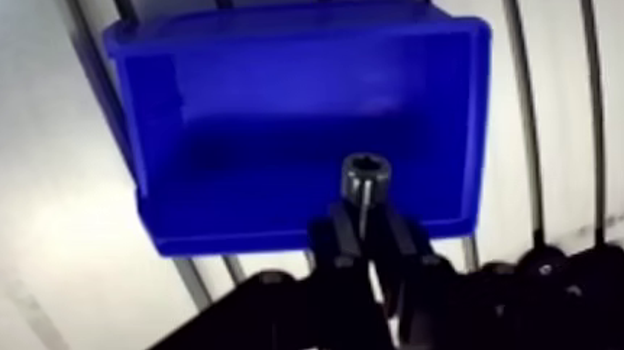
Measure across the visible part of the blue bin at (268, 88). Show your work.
Actual size ~ 16.7 cm
Opposite edges: (131, 139), (486, 111)
Size in the image = sqrt((486 - 131)**2 + (139 - 111)**2) = 356 px
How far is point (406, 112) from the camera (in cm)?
30.0
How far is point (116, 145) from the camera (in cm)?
30.4
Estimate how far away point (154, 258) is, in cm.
33.6
